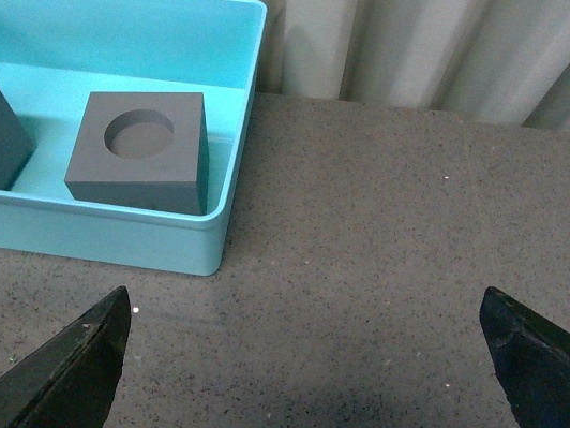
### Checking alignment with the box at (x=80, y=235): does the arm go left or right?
left

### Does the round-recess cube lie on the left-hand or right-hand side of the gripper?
left

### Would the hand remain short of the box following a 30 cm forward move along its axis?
no

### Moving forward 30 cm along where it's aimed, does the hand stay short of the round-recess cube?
no

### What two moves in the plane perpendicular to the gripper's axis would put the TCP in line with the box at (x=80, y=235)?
left 13.3 cm, down 9.6 cm

